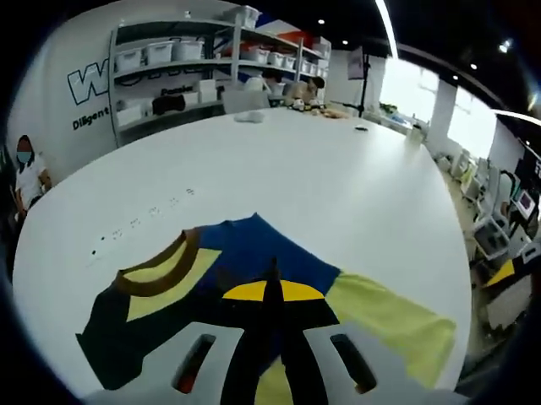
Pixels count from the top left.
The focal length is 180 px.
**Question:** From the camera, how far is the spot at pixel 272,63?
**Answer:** Approximately 2.26 m.

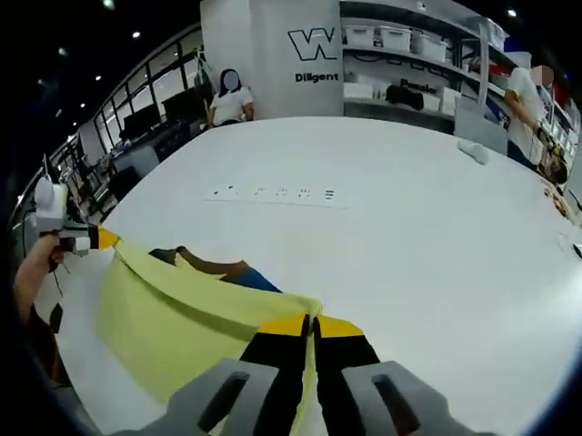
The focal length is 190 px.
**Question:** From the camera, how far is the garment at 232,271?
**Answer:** Approximately 0.22 m.

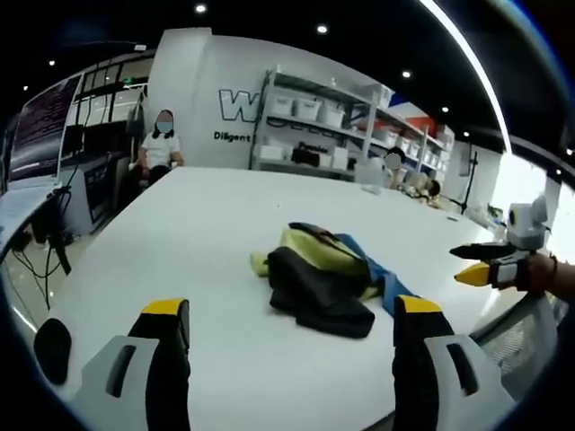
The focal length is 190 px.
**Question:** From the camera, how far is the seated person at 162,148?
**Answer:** Approximately 1.63 m.

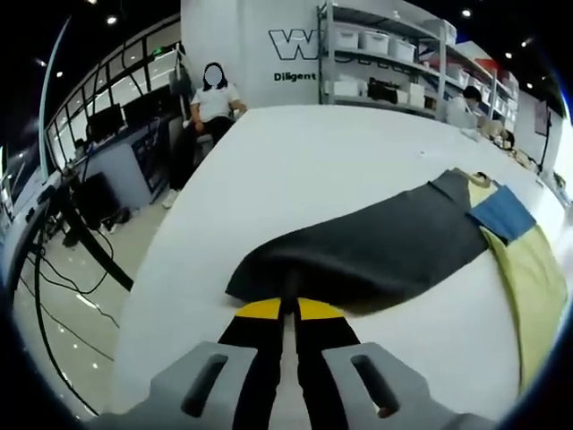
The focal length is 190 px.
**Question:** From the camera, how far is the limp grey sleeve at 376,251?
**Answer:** Approximately 0.16 m.

